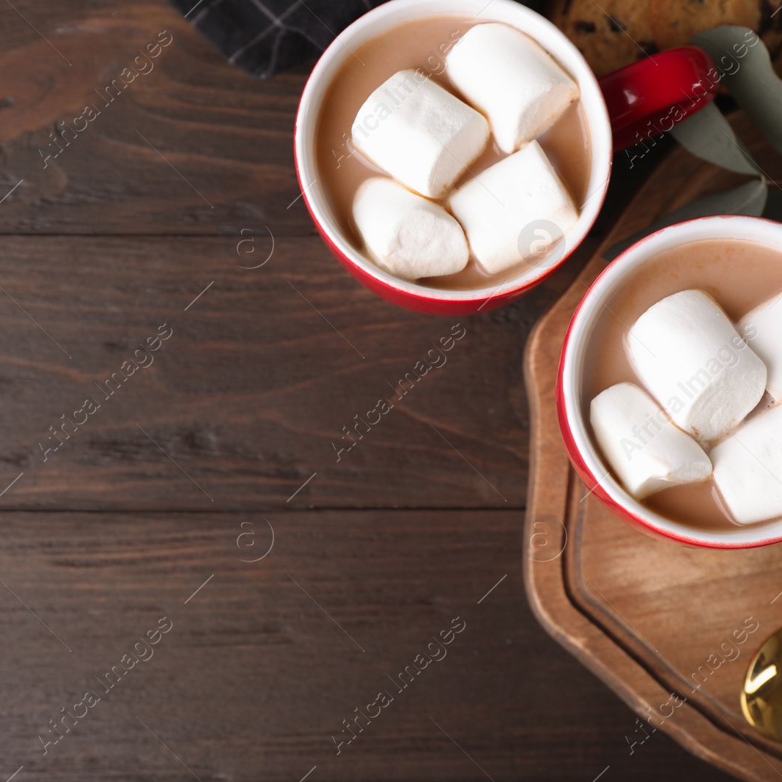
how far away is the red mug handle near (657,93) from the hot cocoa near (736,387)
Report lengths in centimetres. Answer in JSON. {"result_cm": 7.8}
